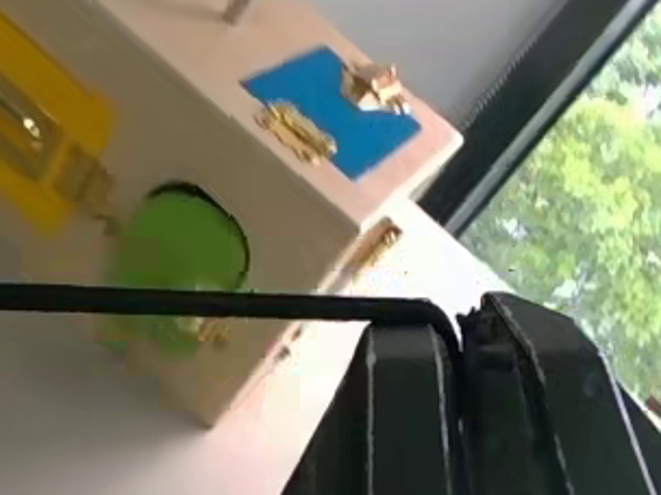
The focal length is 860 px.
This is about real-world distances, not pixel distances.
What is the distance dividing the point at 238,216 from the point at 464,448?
23.6 centimetres

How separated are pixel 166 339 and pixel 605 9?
73.3 centimetres

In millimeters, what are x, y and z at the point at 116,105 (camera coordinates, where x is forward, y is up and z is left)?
(310, 51, 77)

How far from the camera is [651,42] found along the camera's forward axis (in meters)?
0.953

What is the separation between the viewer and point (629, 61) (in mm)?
968

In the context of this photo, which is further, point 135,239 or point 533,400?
point 135,239

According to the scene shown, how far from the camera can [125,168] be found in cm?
32.0

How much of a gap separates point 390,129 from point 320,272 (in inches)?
2.99

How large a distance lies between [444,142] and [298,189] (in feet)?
0.325

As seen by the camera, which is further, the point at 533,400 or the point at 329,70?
the point at 329,70

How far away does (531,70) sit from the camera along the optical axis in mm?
976

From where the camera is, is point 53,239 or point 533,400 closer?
point 533,400

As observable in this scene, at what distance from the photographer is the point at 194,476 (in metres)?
0.359

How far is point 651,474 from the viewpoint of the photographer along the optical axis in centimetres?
6.8

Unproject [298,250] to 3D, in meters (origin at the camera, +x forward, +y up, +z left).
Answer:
(0.299, -0.001, 0.011)

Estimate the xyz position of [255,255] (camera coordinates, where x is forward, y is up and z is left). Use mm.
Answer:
(308, -3, 26)

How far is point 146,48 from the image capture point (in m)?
0.297

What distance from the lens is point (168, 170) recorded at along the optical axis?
1.020ft

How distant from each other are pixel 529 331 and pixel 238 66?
251mm

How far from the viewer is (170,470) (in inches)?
13.97

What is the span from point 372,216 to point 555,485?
233mm
